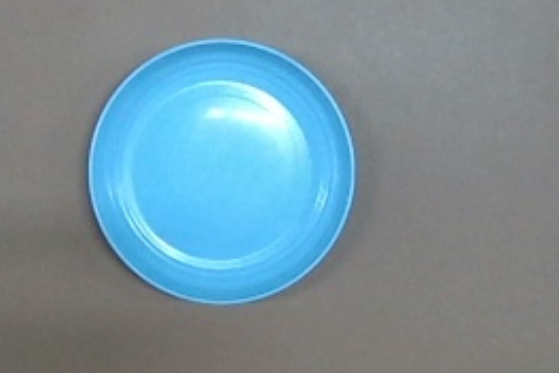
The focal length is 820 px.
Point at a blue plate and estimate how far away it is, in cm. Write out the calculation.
Pixel: (221, 166)
Edge pixels: (89, 172), (354, 172)
Size in pixels = 354 - 89 = 265 px
Physical size: about 19.8 cm
Distance from the camera = focal length * physical size / size in pixels = 820 * 19.8 / 265 = 61.3 cm
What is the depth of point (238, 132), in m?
0.626
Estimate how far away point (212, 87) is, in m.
0.622
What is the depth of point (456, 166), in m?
0.633
